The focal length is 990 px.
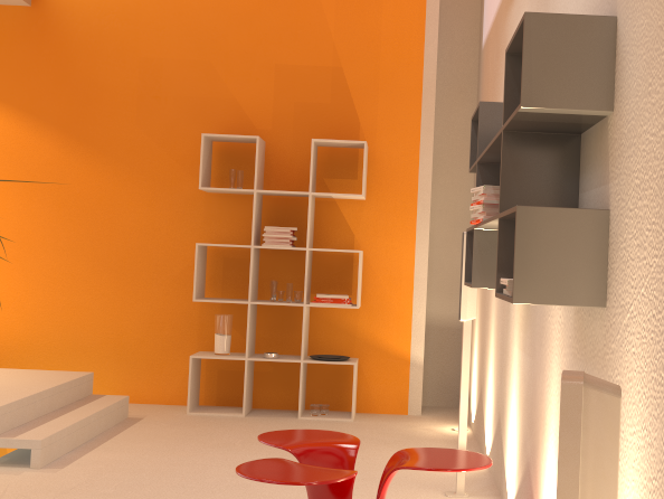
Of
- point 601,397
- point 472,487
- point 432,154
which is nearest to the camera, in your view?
point 601,397

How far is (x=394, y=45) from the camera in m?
7.50

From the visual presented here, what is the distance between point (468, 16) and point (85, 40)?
9.84ft

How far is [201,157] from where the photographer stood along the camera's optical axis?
7.18 metres

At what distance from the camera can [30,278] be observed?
7.67 m

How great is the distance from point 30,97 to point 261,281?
222 centimetres

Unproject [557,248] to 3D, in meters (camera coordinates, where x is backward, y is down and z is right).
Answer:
(-2.62, 0.00, 0.60)

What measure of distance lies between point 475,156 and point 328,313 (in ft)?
10.2

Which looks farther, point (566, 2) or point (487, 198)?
point (487, 198)

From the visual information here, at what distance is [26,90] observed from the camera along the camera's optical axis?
7.68m

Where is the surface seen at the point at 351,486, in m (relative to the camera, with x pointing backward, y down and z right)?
(-3.44, 0.81, 0.07)

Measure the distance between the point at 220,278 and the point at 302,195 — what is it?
0.91 m

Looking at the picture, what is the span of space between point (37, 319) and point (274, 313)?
5.80 ft

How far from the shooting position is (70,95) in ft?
25.1

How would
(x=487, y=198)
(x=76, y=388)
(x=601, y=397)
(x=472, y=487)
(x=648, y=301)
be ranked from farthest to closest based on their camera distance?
(x=76, y=388), (x=472, y=487), (x=487, y=198), (x=648, y=301), (x=601, y=397)

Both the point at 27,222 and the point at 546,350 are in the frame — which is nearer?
the point at 546,350

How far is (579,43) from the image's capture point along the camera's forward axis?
2.62 metres

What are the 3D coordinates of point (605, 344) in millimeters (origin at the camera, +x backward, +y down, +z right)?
(-2605, 253, 730)

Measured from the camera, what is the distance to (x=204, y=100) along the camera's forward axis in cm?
759

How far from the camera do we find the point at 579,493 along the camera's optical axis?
50.9 inches

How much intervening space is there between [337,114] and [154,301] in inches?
77.2

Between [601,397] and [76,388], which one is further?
[76,388]

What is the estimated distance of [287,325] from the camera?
7.53 metres
